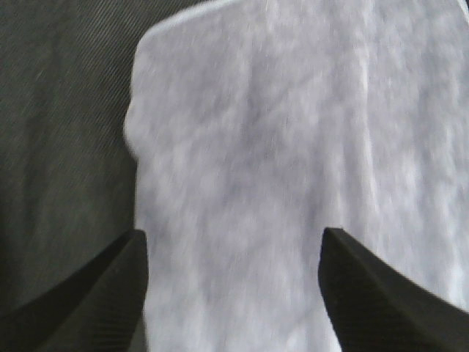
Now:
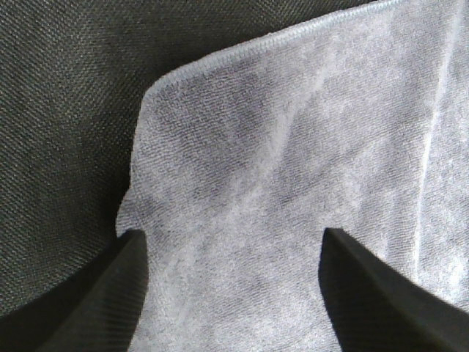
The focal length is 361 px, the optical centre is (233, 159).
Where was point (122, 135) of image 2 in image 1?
[123, 74]
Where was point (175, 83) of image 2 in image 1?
[158, 33]
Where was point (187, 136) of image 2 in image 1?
[169, 71]
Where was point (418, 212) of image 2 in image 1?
[368, 126]
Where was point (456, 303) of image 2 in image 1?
[415, 202]
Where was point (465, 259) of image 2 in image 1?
[418, 164]
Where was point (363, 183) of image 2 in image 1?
[315, 103]
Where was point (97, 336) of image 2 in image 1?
on the gripper
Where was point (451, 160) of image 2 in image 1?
[390, 82]
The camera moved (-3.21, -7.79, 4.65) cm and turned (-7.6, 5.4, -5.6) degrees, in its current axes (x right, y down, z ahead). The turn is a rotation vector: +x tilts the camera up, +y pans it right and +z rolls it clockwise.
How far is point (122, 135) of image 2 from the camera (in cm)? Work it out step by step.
Same point in image 1: (123, 74)
Lens distortion: small
With the camera's turn undone = (123, 74) rotated by (7.6, -5.4, 5.6) degrees = (91, 5)
Shift in y = 5 − 135 = -130 px
Pixels from centre = 5 − 159 = -154 px
Depth = (focal length × move down − pixels from centre × move ahead) / shift = (361 × (-7.79) − (-154) × 4.65) / (-130) = (-2812.19 − (-716.1)) / (-130) = -2096.09 / (-130) = 16.1 cm
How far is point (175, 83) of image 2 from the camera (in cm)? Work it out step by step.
Same point in image 1: (158, 33)
Lens distortion: small
With the camera's turn undone = (158, 33) rotated by (7.6, -5.4, 5.6) degrees = (132, -37)
Shift in y = -37 − 83 = -120 px
Pixels from centre = -37 − 159 = -196 px
Depth = (focal length × move down − pixels from centre × move ahead) / shift = (361 × (-7.79) − (-196) × 4.65) / (-120) = (-2812.19 − (-911.4)) / (-120) = -1900.79 / (-120) = 15.8 cm
